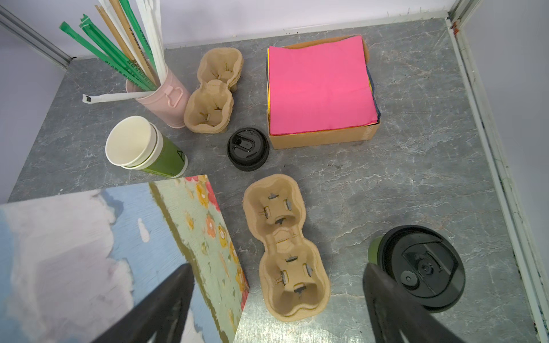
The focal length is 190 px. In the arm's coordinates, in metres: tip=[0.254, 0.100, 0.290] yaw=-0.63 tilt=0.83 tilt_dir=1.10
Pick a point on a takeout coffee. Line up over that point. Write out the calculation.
Takeout coffee: pixel (416, 267)
Spot straight below the gripper: (301, 250)
Error right in the image: about 0.134 m
Error up in the image: about -0.012 m
Image right, in the arm's axes = (cos(yaw), sin(yaw)) = (cos(-0.63), sin(-0.63)) = (0.808, -0.589)
Image up, in the arm's axes = (-sin(yaw), cos(yaw)) = (0.589, 0.808)
Move = error right * image right + error up * image up = 0.134 * (0.808, -0.589) + (-0.012) * (0.589, 0.808) = (0.101, -0.089) m
Goal = tip + move = (0.254, 0.100) + (0.101, -0.089) = (0.355, 0.011) m
Length of the move = sqrt(0.101^2 + (-0.089)^2) = 0.135 m
Lined up before the move (within 0.02 m)? 0.135 >= 0.02, so no
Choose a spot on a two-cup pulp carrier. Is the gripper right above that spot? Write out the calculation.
Two-cup pulp carrier: pixel (285, 246)
Spot straight below the gripper: (301, 250)
Error right in the image: about -0.026 m
Error up in the image: about 0.006 m
Image right, in the arm's axes = (cos(yaw), sin(yaw)) = (cos(-0.63), sin(-0.63)) = (0.808, -0.589)
Image up, in the arm's axes = (-sin(yaw), cos(yaw)) = (0.589, 0.808)
Move = error right * image right + error up * image up = -0.026 * (0.808, -0.589) + 0.006 * (0.589, 0.808) = (-0.017, 0.020) m
Goal = tip + move = (0.254, 0.100) + (-0.017, 0.020) = (0.237, 0.120) m
Length of the move = sqrt((-0.017)^2 + 0.020^2) = 0.026 m
Lined up (within 0.02 m)? 0.026 >= 0.02, so no
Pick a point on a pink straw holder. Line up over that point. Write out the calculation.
Pink straw holder: pixel (160, 98)
Spot straight below the gripper: (301, 250)
Error right in the image: about -0.267 m
Error up in the image: about 0.268 m
Image right, in the arm's axes = (cos(yaw), sin(yaw)) = (cos(-0.63), sin(-0.63)) = (0.808, -0.589)
Image up, in the arm's axes = (-sin(yaw), cos(yaw)) = (0.589, 0.808)
Move = error right * image right + error up * image up = -0.267 * (0.808, -0.589) + 0.268 * (0.589, 0.808) = (-0.058, 0.374) m
Goal = tip + move = (0.254, 0.100) + (-0.058, 0.374) = (0.196, 0.474) m
Length of the move = sqrt((-0.058)^2 + 0.374^2) = 0.378 m
Lined up before the move (within 0.02 m)? 0.378 >= 0.02, so no
